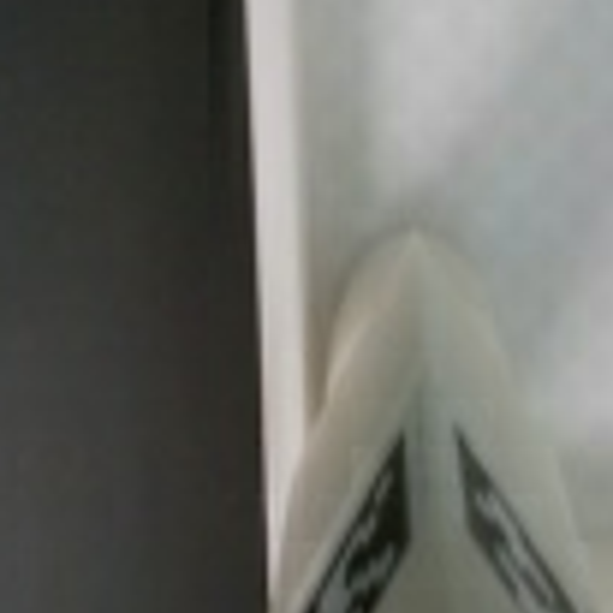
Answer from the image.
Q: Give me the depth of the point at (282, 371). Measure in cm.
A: 15.5 centimeters
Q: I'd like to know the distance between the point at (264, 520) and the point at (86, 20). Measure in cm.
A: 6.2 centimeters
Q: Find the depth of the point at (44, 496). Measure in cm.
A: 19.1 centimeters
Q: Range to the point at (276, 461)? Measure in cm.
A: 15.7 centimeters
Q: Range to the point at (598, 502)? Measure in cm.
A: 17.9 centimeters
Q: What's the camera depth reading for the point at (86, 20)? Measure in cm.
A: 17.7 centimeters
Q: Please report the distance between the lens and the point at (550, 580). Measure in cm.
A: 10.6 centimeters
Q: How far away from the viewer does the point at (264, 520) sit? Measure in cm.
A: 18.8 centimeters
